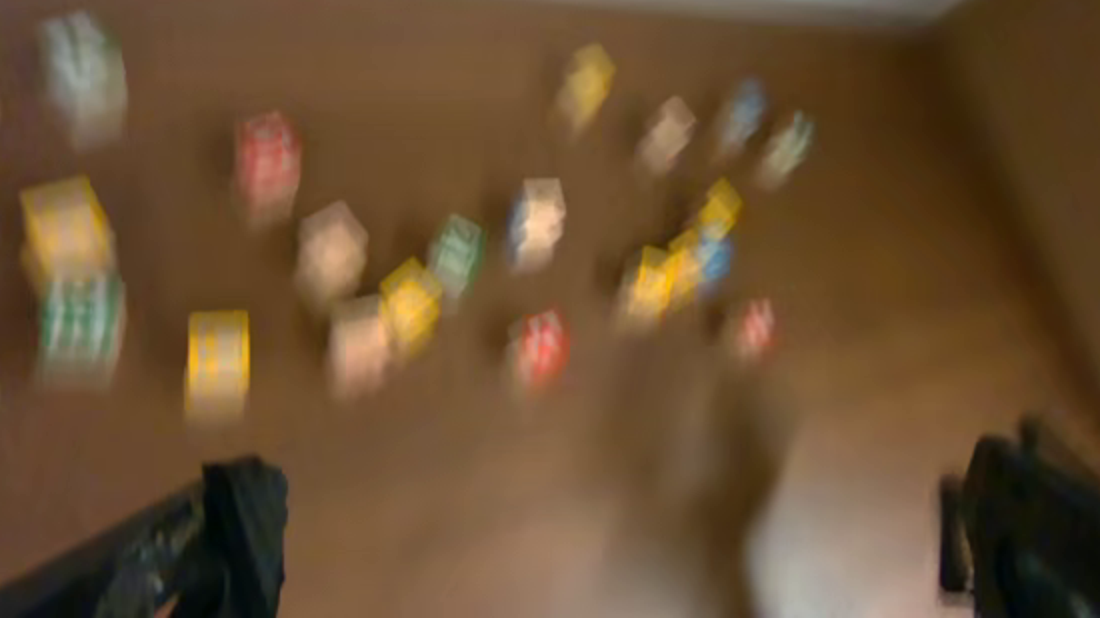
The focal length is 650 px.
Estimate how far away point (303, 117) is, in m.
0.480
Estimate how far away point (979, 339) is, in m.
0.784
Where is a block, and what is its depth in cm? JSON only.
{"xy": [79, 49], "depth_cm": 42.1}
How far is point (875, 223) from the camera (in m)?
0.766
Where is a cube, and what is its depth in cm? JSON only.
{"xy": [217, 377], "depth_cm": 38.6}
